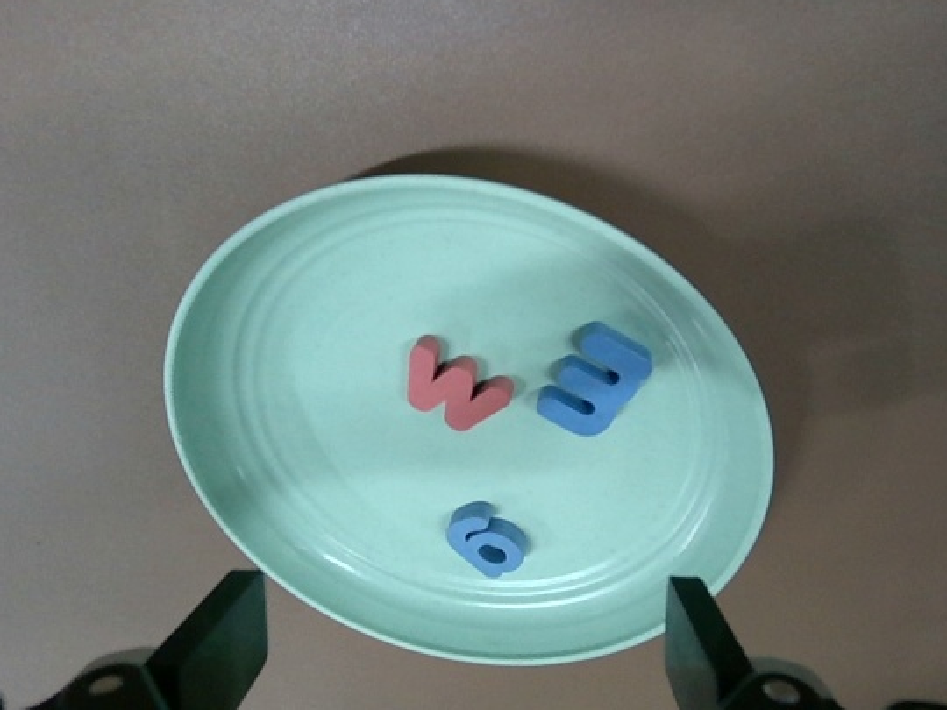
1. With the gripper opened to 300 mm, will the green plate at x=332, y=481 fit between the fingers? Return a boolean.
True
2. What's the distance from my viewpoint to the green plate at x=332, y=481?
266 mm.
